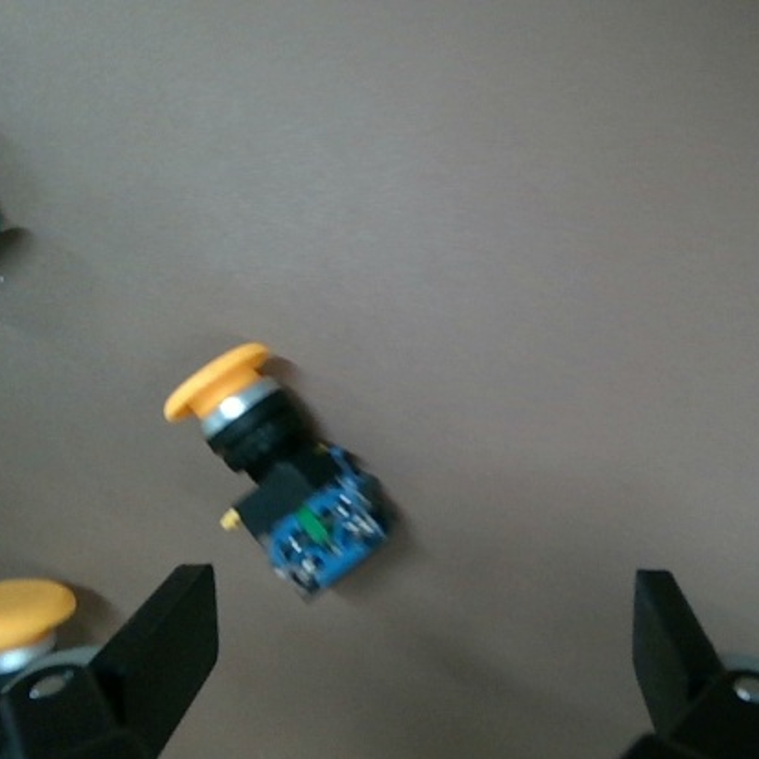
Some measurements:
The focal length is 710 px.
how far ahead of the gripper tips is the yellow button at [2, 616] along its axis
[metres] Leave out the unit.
0.051
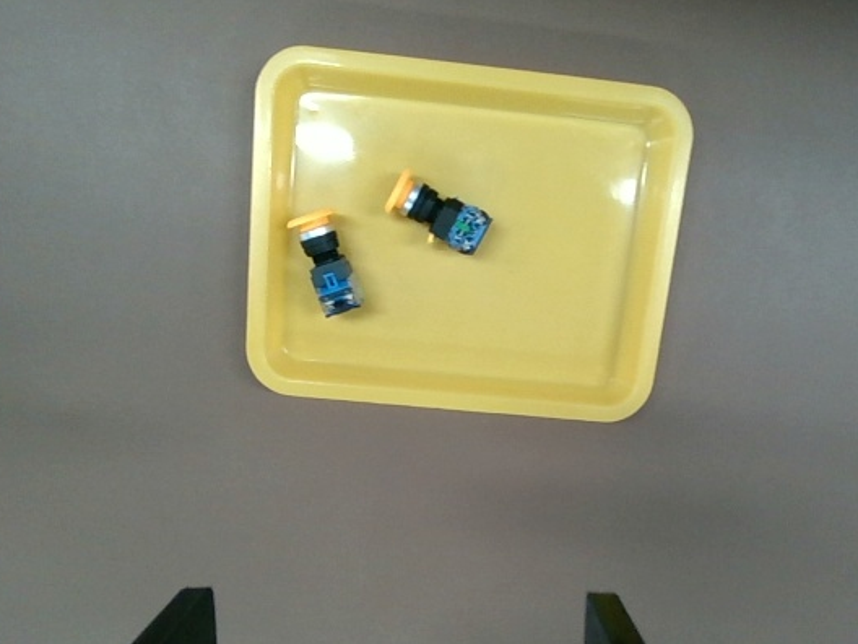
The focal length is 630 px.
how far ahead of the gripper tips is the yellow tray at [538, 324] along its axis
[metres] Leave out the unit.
0.382
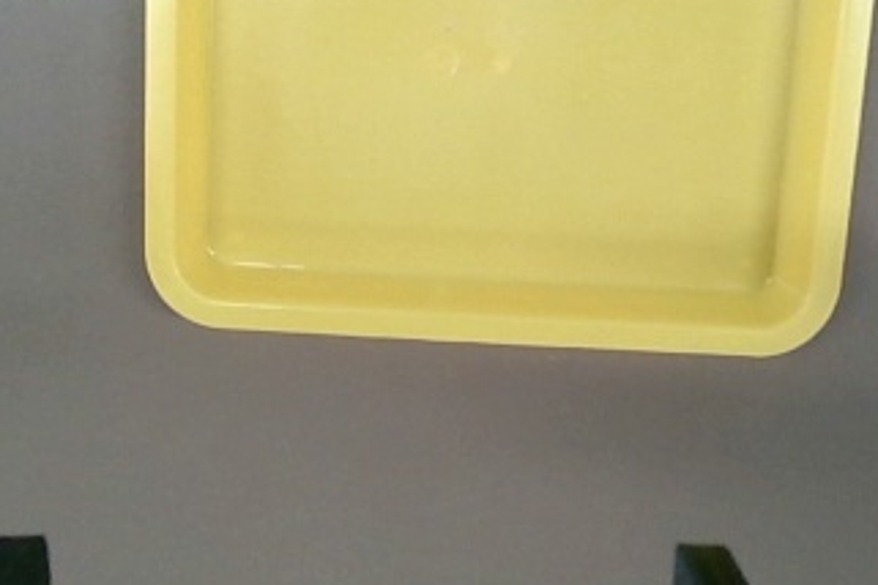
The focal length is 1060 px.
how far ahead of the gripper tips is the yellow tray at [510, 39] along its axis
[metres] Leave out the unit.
0.364
